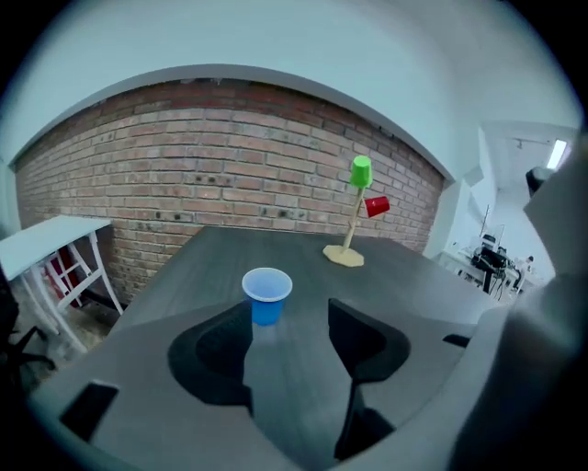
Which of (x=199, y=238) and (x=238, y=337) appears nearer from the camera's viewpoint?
(x=238, y=337)

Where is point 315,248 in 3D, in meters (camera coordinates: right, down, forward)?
(0.093, 0.066, 0.554)

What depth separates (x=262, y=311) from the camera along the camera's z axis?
7.27 inches

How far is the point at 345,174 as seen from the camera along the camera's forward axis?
0.686m

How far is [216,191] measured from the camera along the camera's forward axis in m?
0.566

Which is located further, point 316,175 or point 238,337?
point 316,175

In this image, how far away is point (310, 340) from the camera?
0.619ft

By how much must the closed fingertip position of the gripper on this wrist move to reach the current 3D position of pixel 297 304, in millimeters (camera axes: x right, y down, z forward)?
(1, 93, 153)

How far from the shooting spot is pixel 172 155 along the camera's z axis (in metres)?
0.460

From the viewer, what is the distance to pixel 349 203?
0.747 m

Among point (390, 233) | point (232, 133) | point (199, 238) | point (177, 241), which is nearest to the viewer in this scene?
point (199, 238)

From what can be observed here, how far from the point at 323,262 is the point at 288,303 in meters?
0.222

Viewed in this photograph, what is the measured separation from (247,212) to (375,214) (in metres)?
0.527

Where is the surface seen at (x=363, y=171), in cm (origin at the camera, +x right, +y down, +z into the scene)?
(19.8, -17.1, 34.8)

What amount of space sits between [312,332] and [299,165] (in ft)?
2.097

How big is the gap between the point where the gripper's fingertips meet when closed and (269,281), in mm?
132

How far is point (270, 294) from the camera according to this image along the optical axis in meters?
0.233

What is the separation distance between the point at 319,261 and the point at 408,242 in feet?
3.555

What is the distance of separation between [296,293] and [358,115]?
90.8 centimetres

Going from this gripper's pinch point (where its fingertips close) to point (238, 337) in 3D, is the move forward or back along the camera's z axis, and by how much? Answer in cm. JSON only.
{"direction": "back", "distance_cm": 4.2}

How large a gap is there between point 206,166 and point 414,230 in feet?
5.082

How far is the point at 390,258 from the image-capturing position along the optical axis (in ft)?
1.830

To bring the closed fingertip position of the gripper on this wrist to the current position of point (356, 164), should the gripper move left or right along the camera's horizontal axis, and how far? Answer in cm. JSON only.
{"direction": "right", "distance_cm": 17.1}

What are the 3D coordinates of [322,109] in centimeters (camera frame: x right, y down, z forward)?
(15.0, -61.0, 54.6)

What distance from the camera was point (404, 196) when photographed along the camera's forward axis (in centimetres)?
84.3

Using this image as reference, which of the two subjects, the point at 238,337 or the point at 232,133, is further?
the point at 232,133

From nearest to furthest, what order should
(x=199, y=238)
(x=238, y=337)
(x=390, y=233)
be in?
(x=238, y=337) < (x=199, y=238) < (x=390, y=233)
